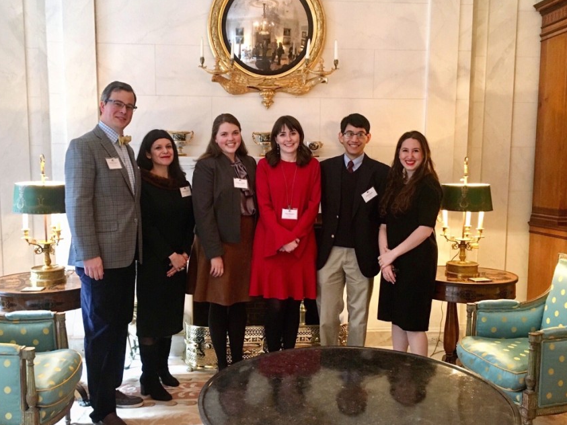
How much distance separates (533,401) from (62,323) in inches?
89.0

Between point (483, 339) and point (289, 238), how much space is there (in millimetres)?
1141

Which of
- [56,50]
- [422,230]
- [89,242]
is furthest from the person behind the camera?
[56,50]

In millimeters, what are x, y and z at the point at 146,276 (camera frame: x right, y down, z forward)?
(-739, 346, 2718)

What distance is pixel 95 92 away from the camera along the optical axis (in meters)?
3.58

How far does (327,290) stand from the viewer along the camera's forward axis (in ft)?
9.54

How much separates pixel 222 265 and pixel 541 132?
2.71 metres

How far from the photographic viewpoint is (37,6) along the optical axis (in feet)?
11.8

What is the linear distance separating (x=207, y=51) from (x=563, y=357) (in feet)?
9.54

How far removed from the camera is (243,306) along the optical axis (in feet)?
9.62

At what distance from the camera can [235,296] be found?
284 centimetres

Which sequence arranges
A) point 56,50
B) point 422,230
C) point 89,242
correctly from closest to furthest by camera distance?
point 89,242 < point 422,230 < point 56,50

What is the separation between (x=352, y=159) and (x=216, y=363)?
1.59m

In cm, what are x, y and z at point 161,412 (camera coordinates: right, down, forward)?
(-67, 109, 273)

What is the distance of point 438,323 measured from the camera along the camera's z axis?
157 inches

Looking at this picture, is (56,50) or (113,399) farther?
(56,50)

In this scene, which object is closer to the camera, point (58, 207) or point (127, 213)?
point (127, 213)

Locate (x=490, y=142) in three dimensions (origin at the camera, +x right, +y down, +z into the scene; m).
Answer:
(1.60, -0.54, 4.01)

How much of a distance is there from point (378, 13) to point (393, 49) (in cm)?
28

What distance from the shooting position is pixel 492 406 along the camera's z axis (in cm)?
173

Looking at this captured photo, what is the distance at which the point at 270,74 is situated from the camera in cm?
373

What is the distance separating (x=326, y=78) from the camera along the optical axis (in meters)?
3.78
